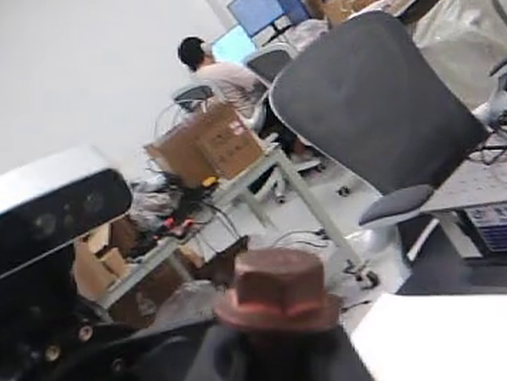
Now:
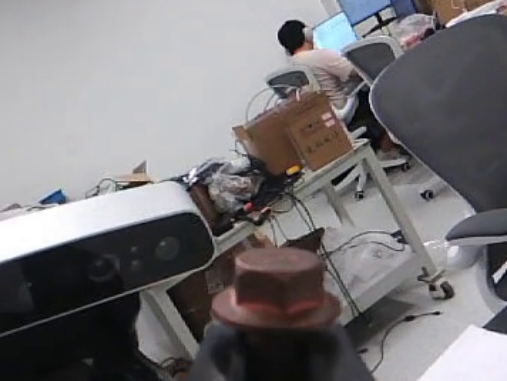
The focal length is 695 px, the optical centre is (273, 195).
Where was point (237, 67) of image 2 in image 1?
[141, 90]
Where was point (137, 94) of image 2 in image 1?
[42, 128]
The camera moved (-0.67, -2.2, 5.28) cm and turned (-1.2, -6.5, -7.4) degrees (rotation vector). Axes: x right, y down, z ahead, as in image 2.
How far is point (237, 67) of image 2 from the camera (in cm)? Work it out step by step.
Match in image 1: (141, 90)
Lens distortion: small
Without the rotation = (141, 90) rotated by (1.2, 6.5, 7.4) degrees = (236, 66)
Disparity in x = 236 − 237 = -1 px, too small to triangulate
Depth ≈ 377.4 cm
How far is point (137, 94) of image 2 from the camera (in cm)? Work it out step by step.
Match in image 1: (42, 128)
Lens distortion: small
Without the rotation = (42, 128) rotated by (1.2, 6.5, 7.4) degrees = (137, 92)
Disparity in y = 92 − 94 = -2 px, too small to triangulate
Depth ≈ 358.5 cm
